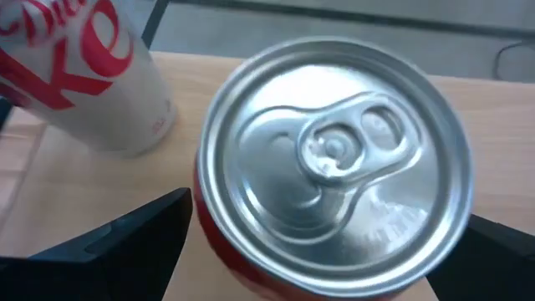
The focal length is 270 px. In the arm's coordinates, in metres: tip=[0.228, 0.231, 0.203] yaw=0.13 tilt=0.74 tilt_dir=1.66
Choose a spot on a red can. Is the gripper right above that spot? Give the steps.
Red can: at (335, 159)
Where the gripper would land: (294, 200)
Offset right in the image ≈ 0.005 m
Offset up in the image ≈ 0.000 m
Image right, in the arm's axes = (cos(yaw), sin(yaw)) = (cos(0.13), sin(0.13)) = (0.992, 0.130)
Image up, in the arm's axes = (-sin(yaw), cos(yaw)) = (-0.130, 0.992)
Move = offset right · image right + offset up · image up = 0.005 · (0.992, 0.130) + 0.000 · (-0.130, 0.992) = (0.005, 0.001) m
Goal = tip + move = (0.228, 0.231) + (0.005, 0.001) = (0.233, 0.232) m
Length of the move = √(0.005² + 0.001²) = 0.005 m
Lined up (within 0.02 m)? 0.005 < 0.02, so yes
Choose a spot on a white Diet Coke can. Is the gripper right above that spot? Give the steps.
White Diet Coke can: at (75, 75)
Where the gripper would land: (294, 200)
Offset right in the image ≈ -0.086 m
Offset up in the image ≈ 0.044 m
Image right, in the arm's axes = (cos(yaw), sin(yaw)) = (cos(0.13), sin(0.13)) = (0.992, 0.130)
Image up, in the arm's axes = (-sin(yaw), cos(yaw)) = (-0.130, 0.992)
Move = offset right · image right + offset up · image up = -0.086 · (0.992, 0.130) + 0.044 · (-0.130, 0.992) = (-0.091, 0.032) m
Goal = tip + move = (0.228, 0.231) + (-0.091, 0.032) = (0.137, 0.263) m
Length of the move = √((-0.091)² + 0.032²) = 0.096 m
Lined up (within 0.02 m)? 0.096 ≥ 0.02, so no
